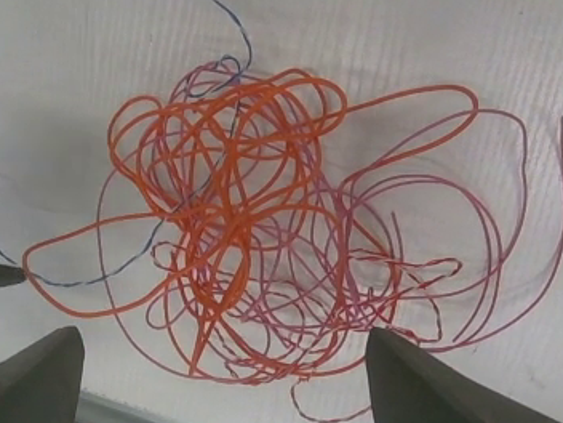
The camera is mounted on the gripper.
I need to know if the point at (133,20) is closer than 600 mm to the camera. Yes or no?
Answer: Yes
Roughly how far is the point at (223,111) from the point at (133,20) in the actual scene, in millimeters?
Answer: ~61 mm
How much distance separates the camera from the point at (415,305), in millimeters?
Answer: ~301 mm
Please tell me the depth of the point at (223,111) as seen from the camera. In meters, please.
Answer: ~0.298 m
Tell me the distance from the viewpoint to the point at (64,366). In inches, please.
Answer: ~5.1 in
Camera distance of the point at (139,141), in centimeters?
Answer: ~30.9 cm
